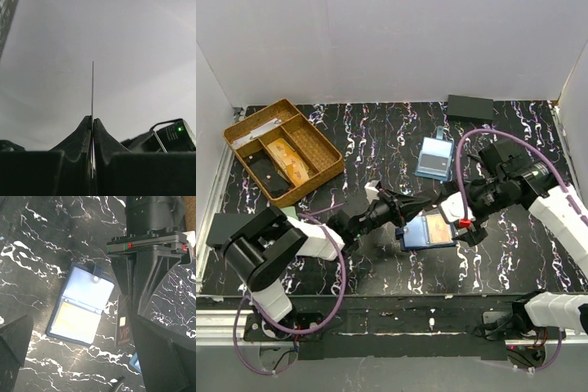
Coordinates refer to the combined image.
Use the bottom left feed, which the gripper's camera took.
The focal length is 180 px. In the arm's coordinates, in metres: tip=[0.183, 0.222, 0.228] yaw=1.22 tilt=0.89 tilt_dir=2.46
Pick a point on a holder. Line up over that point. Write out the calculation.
Holder: at (80, 308)
Going straight down, the gripper lands at: (41, 300)
Error right in the image: about 0.075 m
Error up in the image: about -0.018 m
Image right, in the arm's axes = (cos(yaw), sin(yaw)) = (cos(1.22), sin(1.22)) = (0.344, 0.939)
Image up, in the arm's axes = (-sin(yaw), cos(yaw)) = (-0.939, 0.344)
Move = error right * image right + error up * image up = 0.075 * (0.344, 0.939) + (-0.018) * (-0.939, 0.344) = (0.043, 0.064) m
New position = tip + move = (0.183, 0.222) + (0.043, 0.064) = (0.226, 0.286) m
Distance to move = sqrt(0.043^2 + 0.064^2) = 0.077 m
Lined up before the move (within 0.02 m)? 0.077 >= 0.02, so no
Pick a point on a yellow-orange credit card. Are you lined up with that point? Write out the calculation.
Yellow-orange credit card: at (76, 320)
Going straight down, the gripper lands at: (41, 300)
Error right in the image: about 0.065 m
Error up in the image: about -0.042 m
Image right, in the arm's axes = (cos(yaw), sin(yaw)) = (cos(1.22), sin(1.22)) = (0.344, 0.939)
Image up, in the arm's axes = (-sin(yaw), cos(yaw)) = (-0.939, 0.344)
Move = error right * image right + error up * image up = 0.065 * (0.344, 0.939) + (-0.042) * (-0.939, 0.344) = (0.062, 0.047) m
New position = tip + move = (0.183, 0.222) + (0.062, 0.047) = (0.245, 0.269) m
Distance to move = sqrt(0.062^2 + 0.047^2) = 0.078 m
Lined up (within 0.02 m)? 0.078 >= 0.02, so no
